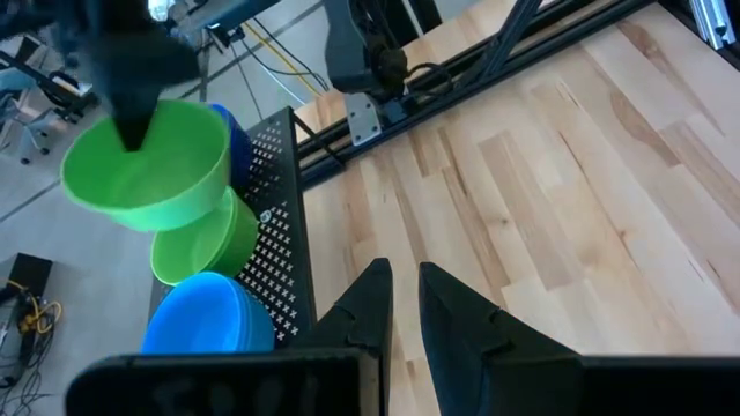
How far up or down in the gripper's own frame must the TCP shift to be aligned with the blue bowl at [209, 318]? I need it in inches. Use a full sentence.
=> The up/down offset of the blue bowl at [209, 318] from the tool axis, in gripper coordinates, is 6.6in down.
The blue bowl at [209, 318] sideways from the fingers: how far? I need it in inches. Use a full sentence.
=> The side offset from the fingertips to the blue bowl at [209, 318] works out to 6.7in to the left.
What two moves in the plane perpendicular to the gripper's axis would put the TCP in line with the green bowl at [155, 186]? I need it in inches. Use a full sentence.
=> The in-plane displacement from the gripper axis to the green bowl at [155, 186] amounts to 8.3in to the left and 1.5in down.
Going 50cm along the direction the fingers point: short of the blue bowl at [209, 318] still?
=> No.
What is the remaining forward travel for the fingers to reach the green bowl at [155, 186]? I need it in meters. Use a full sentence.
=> The forward distance from the fingertips along the gripper's pointing direction to the green bowl at [155, 186] is 0.230m.
